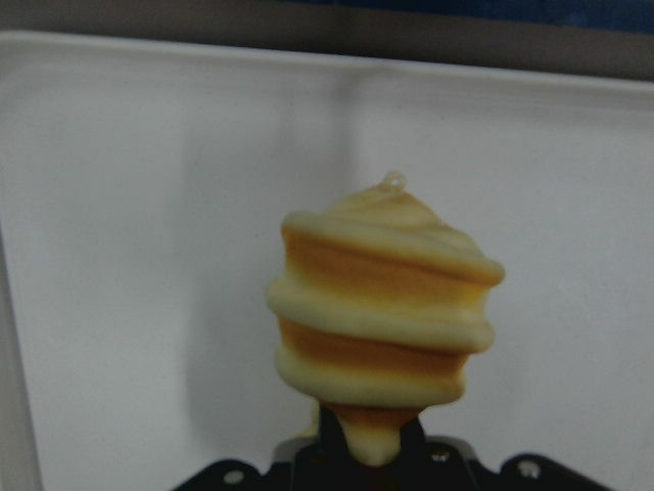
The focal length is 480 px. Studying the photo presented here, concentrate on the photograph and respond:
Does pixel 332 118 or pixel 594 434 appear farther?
pixel 594 434

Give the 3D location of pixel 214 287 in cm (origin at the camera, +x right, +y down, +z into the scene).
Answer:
(-4.4, 1.6, 18.2)

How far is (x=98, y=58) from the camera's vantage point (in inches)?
5.98

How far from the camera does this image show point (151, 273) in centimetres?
17.9

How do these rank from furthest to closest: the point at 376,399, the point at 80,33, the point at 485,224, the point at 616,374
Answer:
1. the point at 616,374
2. the point at 485,224
3. the point at 80,33
4. the point at 376,399

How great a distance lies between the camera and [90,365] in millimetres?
191

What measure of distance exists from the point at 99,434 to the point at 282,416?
78 millimetres

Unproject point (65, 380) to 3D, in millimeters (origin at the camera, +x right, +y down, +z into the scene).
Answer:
(-107, 55, 193)

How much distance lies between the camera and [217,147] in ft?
0.539

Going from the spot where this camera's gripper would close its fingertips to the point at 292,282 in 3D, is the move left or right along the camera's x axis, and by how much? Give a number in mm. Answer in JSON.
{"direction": "left", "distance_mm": 22}

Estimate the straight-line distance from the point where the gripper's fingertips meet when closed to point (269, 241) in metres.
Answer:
0.070

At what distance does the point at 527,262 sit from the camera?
0.182 m

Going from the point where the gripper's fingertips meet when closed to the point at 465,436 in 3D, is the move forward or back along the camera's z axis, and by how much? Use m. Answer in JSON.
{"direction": "forward", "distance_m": 0.049}

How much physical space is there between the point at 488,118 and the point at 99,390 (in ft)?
0.604

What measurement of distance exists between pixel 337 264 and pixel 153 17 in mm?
100

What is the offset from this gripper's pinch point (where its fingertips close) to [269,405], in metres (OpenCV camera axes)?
(-0.037, 0.010, 0.040)

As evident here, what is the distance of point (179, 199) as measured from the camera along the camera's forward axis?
17.0 cm

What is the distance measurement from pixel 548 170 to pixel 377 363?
0.098 metres

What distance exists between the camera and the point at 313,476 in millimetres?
106

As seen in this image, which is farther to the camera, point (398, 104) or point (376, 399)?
point (398, 104)

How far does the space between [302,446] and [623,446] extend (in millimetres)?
174

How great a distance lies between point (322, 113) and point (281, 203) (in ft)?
0.114

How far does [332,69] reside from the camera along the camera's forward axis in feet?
0.505

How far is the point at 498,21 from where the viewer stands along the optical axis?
0.155 m

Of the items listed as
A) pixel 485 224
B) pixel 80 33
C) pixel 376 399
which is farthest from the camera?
pixel 485 224

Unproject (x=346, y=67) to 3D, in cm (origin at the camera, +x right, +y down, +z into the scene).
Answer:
(0.6, -5.7, 15.3)

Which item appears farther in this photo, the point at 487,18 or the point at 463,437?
the point at 463,437
